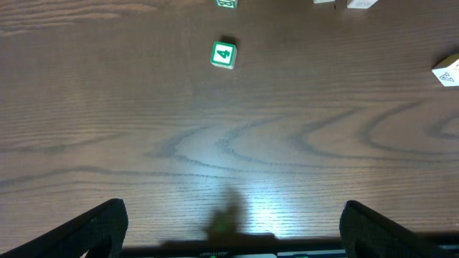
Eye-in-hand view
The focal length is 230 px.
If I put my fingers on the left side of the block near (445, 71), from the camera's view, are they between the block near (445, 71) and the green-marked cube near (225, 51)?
yes
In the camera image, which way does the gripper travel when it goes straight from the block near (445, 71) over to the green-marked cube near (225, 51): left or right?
left
